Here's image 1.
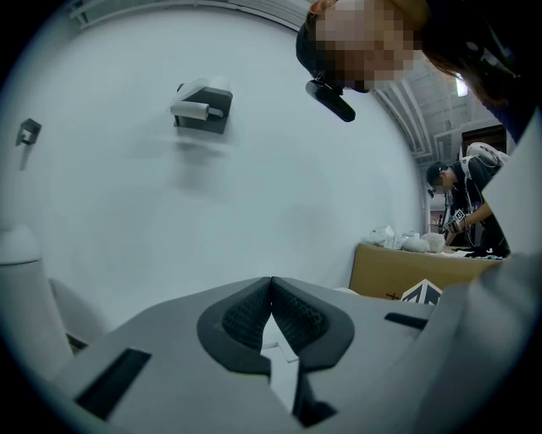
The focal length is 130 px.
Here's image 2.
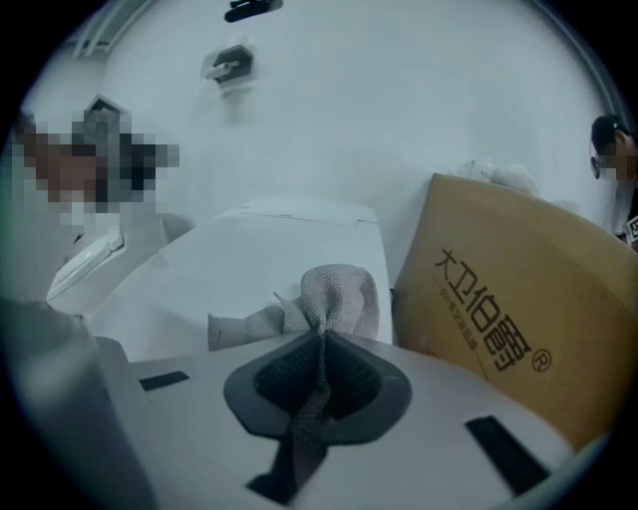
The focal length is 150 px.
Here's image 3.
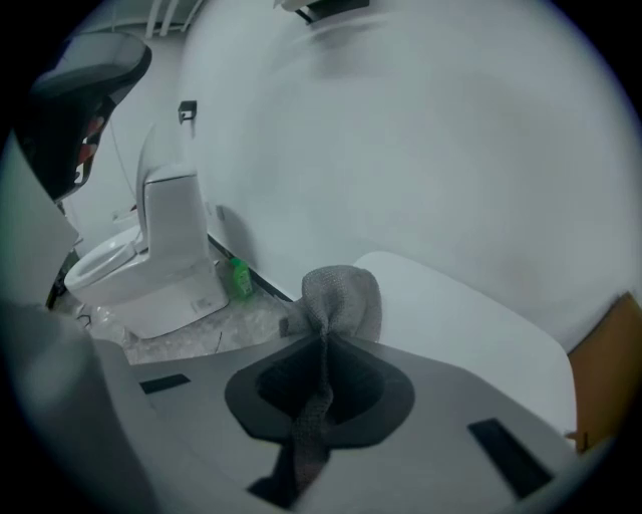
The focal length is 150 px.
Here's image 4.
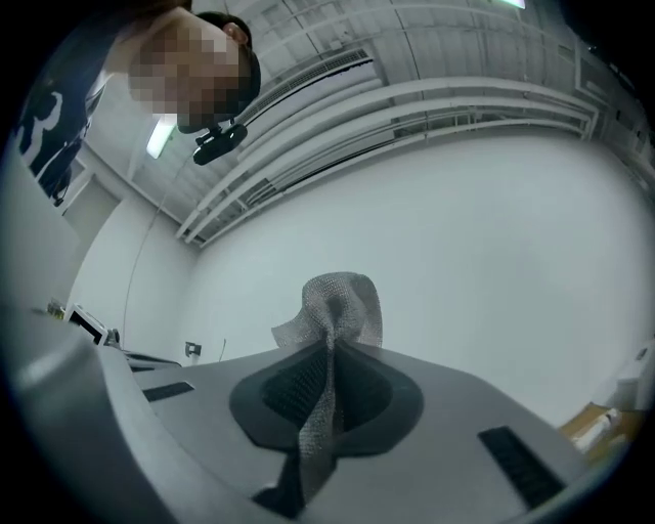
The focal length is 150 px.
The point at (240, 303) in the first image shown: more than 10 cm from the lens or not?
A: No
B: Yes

A

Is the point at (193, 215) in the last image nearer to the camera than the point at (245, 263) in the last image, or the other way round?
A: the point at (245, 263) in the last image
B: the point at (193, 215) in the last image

A

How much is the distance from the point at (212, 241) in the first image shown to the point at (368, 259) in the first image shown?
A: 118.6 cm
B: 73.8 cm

B

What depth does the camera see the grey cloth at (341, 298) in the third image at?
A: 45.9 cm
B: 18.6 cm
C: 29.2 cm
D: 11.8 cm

D

